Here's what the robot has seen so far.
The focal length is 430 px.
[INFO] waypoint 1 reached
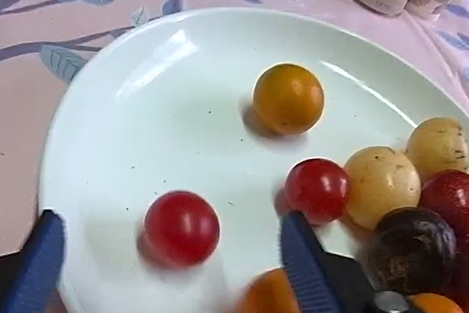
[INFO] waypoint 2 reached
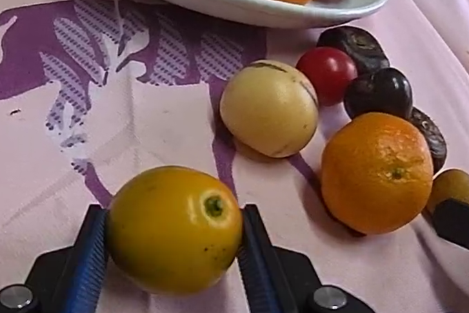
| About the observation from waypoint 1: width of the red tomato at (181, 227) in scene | 29 mm |
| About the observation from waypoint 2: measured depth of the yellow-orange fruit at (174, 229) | 102 mm |
